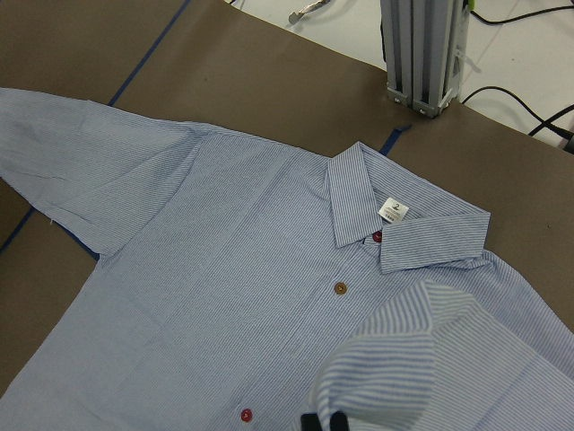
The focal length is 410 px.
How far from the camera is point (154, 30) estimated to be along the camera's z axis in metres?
0.648

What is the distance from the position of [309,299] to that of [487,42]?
0.453m

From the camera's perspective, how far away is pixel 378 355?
6.40 inches

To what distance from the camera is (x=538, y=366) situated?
15.17 inches

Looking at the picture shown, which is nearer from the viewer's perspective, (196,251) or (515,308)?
(515,308)

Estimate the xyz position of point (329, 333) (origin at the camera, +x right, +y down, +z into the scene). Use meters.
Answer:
(0.044, 0.127, 0.441)

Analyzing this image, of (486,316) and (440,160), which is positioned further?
(440,160)

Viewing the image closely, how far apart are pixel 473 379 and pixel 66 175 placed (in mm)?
588

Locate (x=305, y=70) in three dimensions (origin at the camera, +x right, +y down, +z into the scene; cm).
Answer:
(2.3, -19.1, 55.0)

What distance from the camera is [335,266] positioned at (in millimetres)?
459

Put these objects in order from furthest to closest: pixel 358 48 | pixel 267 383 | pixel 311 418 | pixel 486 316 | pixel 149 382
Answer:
pixel 358 48 → pixel 149 382 → pixel 267 383 → pixel 486 316 → pixel 311 418

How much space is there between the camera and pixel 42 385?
20.57 inches

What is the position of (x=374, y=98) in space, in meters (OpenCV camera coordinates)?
(0.106, -0.142, 0.510)

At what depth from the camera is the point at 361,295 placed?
17.56 inches

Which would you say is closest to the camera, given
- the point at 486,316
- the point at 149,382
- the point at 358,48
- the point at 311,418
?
the point at 311,418

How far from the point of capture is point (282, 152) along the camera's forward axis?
1.718 feet

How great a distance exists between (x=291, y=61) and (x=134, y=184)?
271 mm

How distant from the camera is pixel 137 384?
1.600ft

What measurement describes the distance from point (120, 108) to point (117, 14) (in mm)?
182

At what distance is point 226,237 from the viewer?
0.509 m

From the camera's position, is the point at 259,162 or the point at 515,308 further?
the point at 259,162

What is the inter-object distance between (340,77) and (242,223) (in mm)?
224

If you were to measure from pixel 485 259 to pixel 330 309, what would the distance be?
16.9 cm
